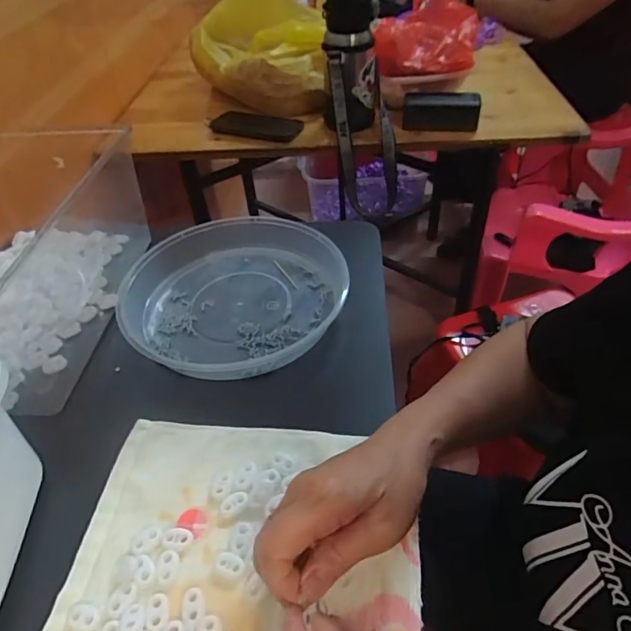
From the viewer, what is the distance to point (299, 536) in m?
0.263

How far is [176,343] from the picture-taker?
0.494 m

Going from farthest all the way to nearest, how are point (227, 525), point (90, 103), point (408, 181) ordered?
1. point (408, 181)
2. point (90, 103)
3. point (227, 525)

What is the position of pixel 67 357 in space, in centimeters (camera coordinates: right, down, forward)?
(-24.7, 4.2, 48.8)

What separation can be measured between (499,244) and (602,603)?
111.9 cm

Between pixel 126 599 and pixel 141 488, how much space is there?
0.256ft

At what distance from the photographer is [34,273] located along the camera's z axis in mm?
556

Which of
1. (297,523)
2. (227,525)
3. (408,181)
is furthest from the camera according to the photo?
(408,181)

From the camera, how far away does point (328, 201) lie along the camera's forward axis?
6.448ft

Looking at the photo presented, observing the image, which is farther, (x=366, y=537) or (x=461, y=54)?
(x=461, y=54)

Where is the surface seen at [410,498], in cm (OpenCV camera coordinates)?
(5.7, 11.0, 29.1)

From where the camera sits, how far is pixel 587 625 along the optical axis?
26.8 centimetres

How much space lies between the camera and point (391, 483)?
0.937 ft

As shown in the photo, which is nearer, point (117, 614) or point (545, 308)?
point (117, 614)

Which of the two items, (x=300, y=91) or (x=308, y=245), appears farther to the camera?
(x=300, y=91)

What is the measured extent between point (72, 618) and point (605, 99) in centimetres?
183.5

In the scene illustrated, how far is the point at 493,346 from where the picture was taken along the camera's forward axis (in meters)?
0.434

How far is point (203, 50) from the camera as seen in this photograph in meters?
0.933

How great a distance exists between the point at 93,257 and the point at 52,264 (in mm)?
47

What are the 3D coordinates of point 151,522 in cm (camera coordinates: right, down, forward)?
(-12.1, 15.3, 36.4)

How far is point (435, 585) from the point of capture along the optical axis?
0.491 m

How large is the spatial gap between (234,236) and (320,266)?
0.118 metres

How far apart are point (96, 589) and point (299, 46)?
94.2 centimetres
